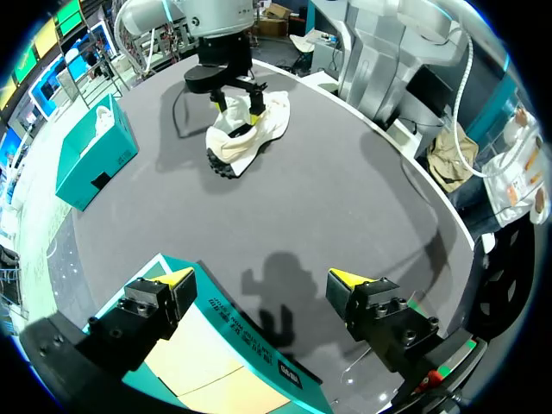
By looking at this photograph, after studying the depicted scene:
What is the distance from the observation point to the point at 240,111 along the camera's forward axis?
383mm

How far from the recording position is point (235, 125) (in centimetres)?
39.2

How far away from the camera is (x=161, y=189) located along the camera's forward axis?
39.2cm

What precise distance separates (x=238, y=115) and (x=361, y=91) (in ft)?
2.07

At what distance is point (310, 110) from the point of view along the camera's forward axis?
49.6 centimetres

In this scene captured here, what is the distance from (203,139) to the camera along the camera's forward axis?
449mm

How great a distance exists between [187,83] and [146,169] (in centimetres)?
31.5

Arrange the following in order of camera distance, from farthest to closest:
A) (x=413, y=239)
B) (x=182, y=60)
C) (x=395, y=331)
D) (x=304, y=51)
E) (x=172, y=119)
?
(x=304, y=51) → (x=182, y=60) → (x=172, y=119) → (x=413, y=239) → (x=395, y=331)

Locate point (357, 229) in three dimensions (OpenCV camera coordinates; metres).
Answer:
(0.188, 0.050, 0.358)

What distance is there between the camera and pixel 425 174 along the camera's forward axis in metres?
0.42

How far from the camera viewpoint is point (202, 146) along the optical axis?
439 mm

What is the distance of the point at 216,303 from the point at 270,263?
0.13 meters

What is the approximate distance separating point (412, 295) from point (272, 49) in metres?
3.51

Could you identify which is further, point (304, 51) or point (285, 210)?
point (304, 51)

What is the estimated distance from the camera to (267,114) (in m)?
0.39

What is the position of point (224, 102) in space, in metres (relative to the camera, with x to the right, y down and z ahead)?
(-0.098, -0.225, 0.340)

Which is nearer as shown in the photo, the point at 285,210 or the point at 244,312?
the point at 244,312

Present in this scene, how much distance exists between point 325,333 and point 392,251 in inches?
9.11

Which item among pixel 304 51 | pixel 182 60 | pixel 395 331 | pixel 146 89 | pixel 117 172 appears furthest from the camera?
pixel 304 51

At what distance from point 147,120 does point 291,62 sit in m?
2.44

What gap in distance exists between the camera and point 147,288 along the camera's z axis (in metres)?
0.06

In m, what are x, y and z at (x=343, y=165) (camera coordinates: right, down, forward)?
(0.183, -0.102, 0.419)
